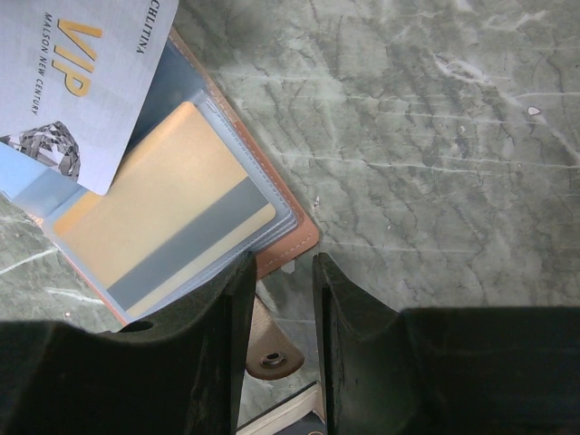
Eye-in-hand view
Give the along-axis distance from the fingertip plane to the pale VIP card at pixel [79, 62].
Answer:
2.8 cm
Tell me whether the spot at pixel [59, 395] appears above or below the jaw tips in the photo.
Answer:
below
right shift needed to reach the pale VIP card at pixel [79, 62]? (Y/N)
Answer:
N
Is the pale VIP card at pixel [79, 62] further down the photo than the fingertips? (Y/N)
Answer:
N
